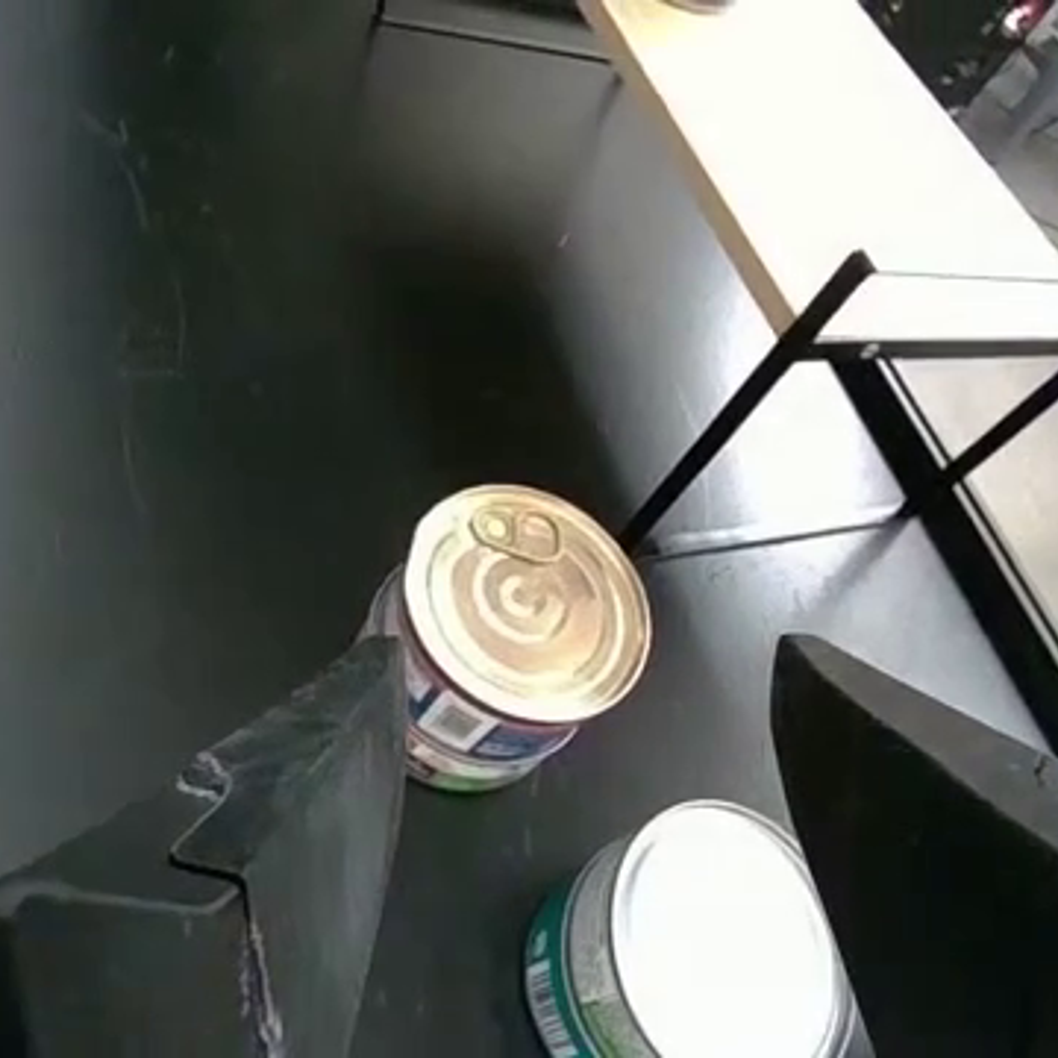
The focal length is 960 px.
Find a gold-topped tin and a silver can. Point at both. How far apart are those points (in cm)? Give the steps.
Gold-topped tin: at (521, 589), depth ≈ 31.4 cm
Silver can: at (686, 968), depth ≈ 27.4 cm
Offset in the image plane ≈ 11.6 cm
Depth offset = 31.4 - 27.4 = 4.0 cm
Straight-line distance = √(offset in the image plane² + depth offset²) = √(11.6² + 4.0²) = 12.3 cm
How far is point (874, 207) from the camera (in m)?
0.397
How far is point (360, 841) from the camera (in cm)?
8.2
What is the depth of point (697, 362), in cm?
54.2
